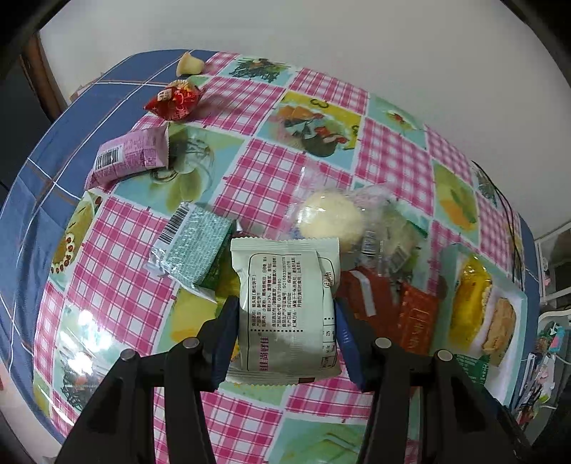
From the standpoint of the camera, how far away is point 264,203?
0.677 feet

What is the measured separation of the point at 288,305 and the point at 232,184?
0.147 metres

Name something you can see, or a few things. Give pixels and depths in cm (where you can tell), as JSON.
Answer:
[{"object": "white tray", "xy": [499, 376]}, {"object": "red packet", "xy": [368, 296], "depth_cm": 17.0}, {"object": "white packet", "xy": [286, 307], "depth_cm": 10.3}, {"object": "yellow packet", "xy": [471, 300]}]

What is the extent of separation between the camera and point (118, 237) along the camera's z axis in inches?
6.73

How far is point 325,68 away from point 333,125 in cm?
15.8

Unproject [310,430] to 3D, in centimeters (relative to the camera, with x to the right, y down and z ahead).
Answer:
(2.3, 16.7, 14.5)

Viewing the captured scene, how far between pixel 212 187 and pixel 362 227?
14.5cm

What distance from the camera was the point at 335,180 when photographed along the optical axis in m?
0.228

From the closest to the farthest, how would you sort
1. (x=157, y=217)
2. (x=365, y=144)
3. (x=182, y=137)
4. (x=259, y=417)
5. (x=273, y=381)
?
1. (x=273, y=381)
2. (x=259, y=417)
3. (x=157, y=217)
4. (x=182, y=137)
5. (x=365, y=144)

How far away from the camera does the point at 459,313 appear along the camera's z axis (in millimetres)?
174

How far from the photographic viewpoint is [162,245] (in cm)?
15.1

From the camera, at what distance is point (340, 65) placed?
277mm

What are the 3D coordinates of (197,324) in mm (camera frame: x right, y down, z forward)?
(-72, 66, 163)

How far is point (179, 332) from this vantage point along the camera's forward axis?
15.8 cm

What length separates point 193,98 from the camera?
18.8 cm

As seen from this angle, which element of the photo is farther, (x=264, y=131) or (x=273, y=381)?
(x=264, y=131)

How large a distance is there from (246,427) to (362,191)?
0.263 meters

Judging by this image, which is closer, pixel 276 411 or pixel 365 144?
pixel 276 411
